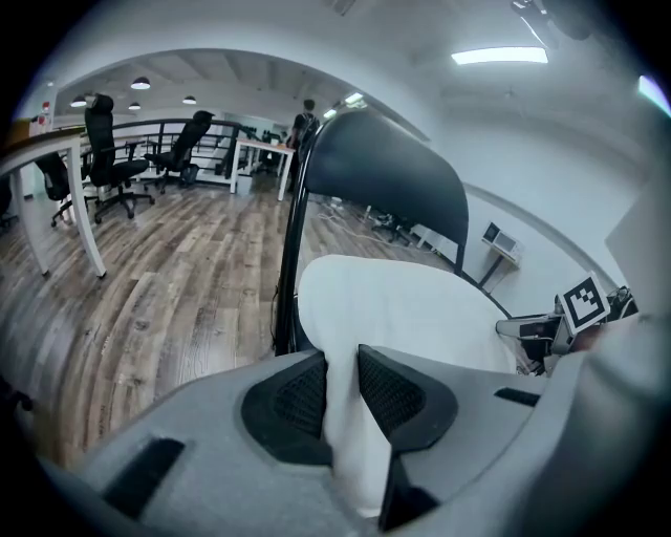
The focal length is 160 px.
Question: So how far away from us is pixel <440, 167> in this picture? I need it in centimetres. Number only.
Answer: 28.2

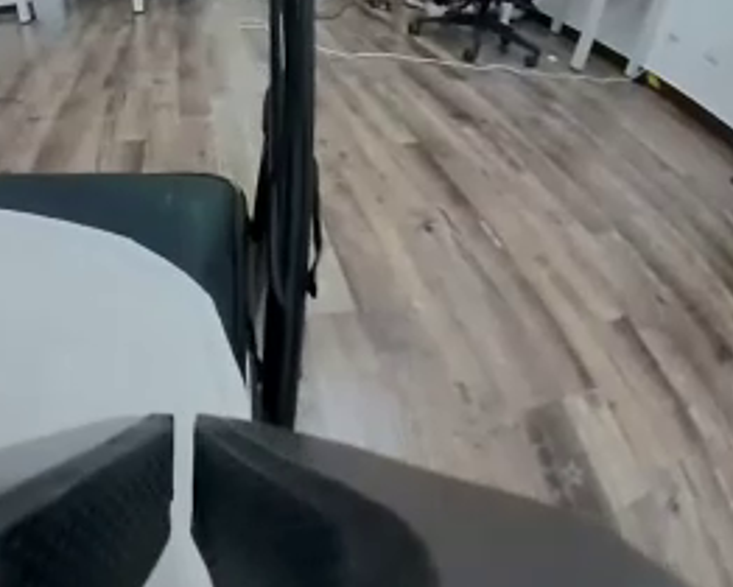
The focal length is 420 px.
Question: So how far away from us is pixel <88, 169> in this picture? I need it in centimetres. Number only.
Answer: 81.8

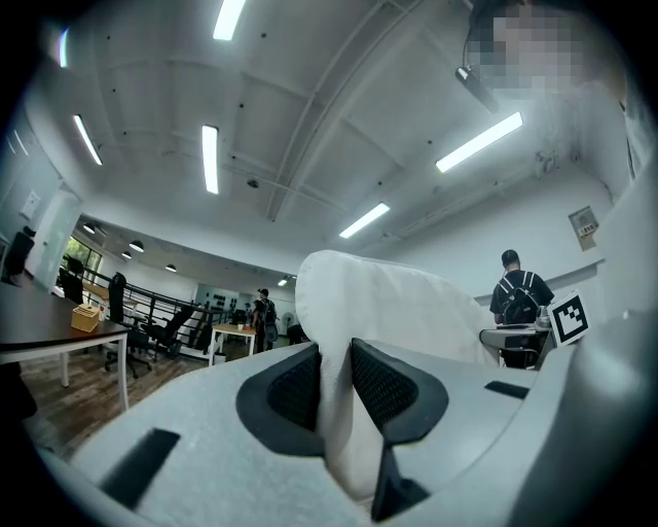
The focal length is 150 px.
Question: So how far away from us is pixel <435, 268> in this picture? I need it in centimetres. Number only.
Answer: 269.0

